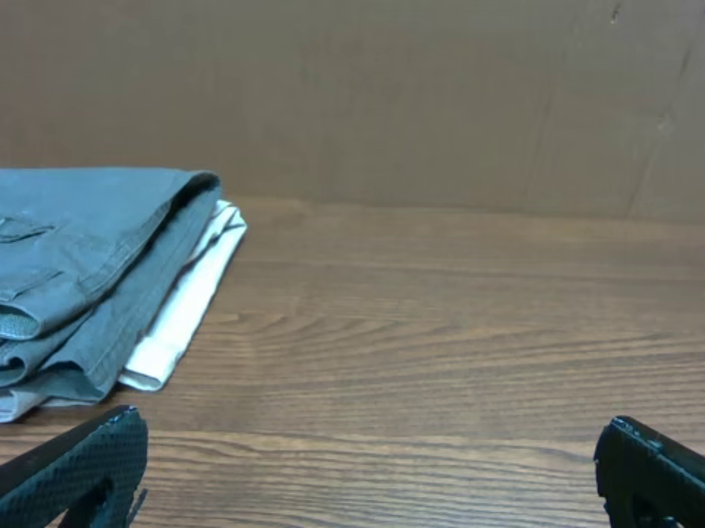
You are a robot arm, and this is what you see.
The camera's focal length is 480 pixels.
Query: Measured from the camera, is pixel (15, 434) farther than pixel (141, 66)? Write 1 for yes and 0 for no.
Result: 0
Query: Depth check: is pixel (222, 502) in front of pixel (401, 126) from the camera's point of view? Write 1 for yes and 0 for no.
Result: 1
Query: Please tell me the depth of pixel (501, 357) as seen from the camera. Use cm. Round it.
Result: 37 centimeters
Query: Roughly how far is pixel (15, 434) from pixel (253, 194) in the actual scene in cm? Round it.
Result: 39 centimeters
